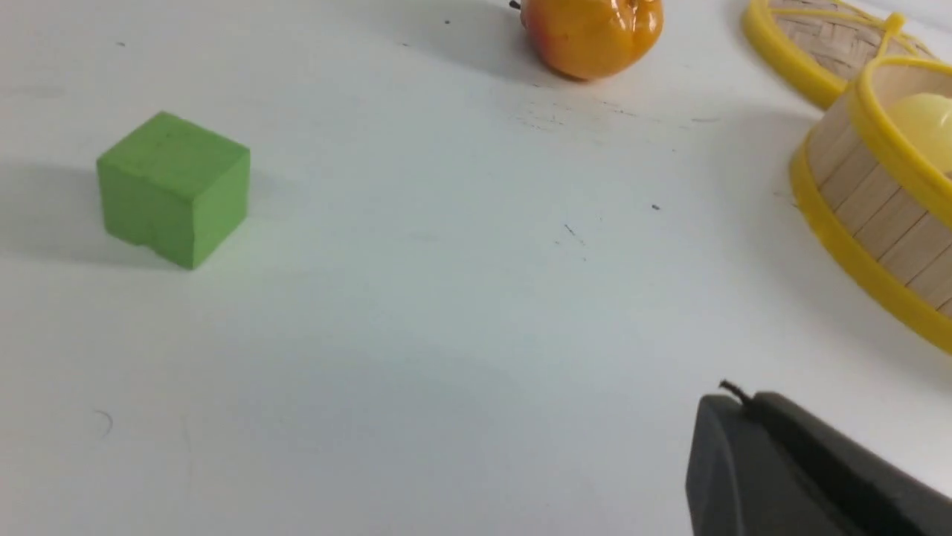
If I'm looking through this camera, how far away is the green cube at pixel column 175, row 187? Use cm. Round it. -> Approximately 22 cm.
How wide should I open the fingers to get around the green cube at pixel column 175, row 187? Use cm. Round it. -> Approximately 5 cm.
